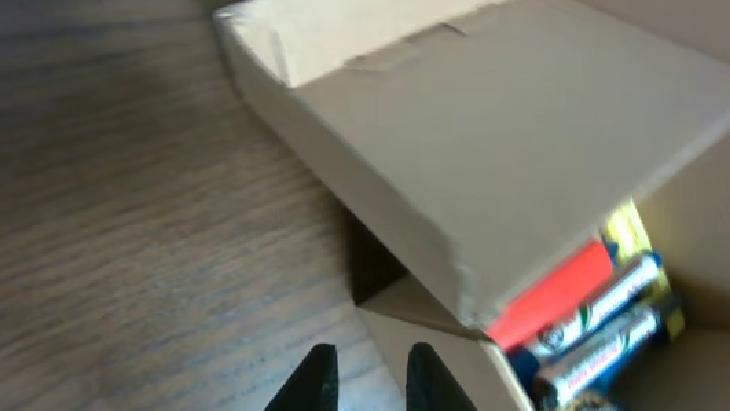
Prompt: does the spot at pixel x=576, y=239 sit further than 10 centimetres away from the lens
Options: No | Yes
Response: Yes

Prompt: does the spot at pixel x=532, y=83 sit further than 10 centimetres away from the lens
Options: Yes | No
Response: Yes

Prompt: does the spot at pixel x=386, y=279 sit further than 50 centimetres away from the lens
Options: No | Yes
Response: No

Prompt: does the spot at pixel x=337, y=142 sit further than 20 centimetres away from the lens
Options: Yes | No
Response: No

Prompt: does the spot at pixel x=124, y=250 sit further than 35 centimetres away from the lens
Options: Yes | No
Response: No

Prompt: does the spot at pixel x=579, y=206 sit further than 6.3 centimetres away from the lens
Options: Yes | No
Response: Yes

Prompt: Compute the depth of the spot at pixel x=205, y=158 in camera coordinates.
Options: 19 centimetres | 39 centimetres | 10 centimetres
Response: 19 centimetres

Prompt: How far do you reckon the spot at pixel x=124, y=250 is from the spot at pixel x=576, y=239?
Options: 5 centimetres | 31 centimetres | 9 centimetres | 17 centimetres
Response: 17 centimetres

